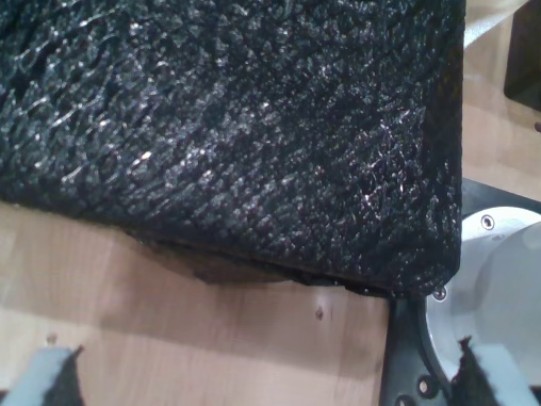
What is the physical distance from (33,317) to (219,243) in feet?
0.381

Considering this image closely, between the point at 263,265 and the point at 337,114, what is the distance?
70 millimetres

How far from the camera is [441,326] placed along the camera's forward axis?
13.76 inches

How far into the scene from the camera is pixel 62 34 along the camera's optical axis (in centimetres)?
23.5

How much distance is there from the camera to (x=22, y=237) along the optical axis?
1.010ft

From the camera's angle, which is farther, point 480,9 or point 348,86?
point 480,9

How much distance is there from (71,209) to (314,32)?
12.1 cm

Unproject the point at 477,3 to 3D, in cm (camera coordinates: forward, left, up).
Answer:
(42.6, -13.6, 13.1)

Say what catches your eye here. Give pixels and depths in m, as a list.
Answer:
- mat (208, 88): 0.246 m

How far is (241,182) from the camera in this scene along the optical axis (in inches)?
9.51

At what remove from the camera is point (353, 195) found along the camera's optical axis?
25.6 centimetres

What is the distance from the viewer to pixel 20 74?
0.747 feet

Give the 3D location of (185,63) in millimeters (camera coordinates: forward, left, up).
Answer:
(246, 32, 53)

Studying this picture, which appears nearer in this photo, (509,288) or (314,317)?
(509,288)

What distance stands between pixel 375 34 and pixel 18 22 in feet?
0.472

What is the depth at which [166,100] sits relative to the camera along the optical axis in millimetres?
240

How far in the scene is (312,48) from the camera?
26.7cm

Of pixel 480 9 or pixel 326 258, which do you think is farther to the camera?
pixel 480 9
